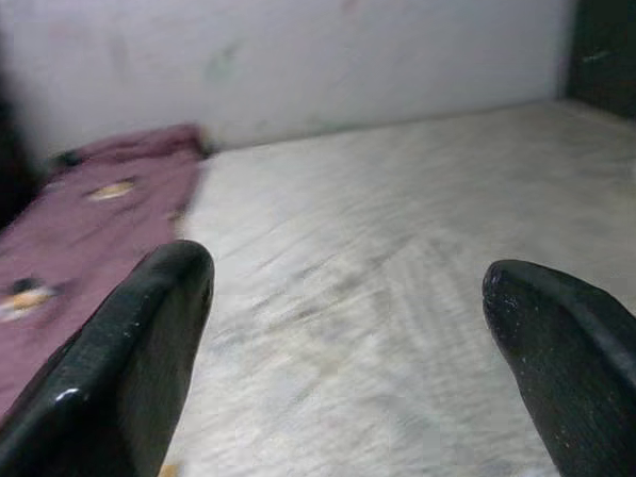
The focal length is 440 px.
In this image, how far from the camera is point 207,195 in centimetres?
114.4

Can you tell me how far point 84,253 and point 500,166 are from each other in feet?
3.200

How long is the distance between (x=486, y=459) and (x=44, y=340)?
655mm

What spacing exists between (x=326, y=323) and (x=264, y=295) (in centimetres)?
13.6

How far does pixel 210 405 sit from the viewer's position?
1.857ft

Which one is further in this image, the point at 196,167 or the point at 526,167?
the point at 196,167

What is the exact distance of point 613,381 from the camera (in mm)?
61

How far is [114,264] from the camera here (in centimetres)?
85.2

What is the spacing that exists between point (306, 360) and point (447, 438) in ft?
0.703

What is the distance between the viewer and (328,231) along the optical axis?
901 mm

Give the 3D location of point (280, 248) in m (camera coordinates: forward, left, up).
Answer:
(0.869, 0.076, -0.021)

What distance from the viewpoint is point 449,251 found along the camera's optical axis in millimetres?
787

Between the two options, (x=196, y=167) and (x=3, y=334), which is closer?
(x=3, y=334)

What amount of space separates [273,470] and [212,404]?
0.439ft

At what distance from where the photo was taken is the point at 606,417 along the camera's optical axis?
0.063 m

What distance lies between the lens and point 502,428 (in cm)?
47.8

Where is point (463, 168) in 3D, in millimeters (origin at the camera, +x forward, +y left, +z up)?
(1079, -365, 174)

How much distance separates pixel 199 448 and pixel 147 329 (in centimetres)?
51.8

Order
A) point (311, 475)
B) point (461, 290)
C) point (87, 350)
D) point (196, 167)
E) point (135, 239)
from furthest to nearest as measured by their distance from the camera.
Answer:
point (196, 167) > point (135, 239) > point (461, 290) > point (311, 475) > point (87, 350)

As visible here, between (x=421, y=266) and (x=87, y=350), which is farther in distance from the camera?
(x=421, y=266)

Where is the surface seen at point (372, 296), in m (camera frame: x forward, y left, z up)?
(0.707, -0.088, -0.096)

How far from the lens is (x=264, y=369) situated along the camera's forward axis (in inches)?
23.74

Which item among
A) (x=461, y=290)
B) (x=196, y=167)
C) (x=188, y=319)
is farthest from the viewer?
(x=196, y=167)
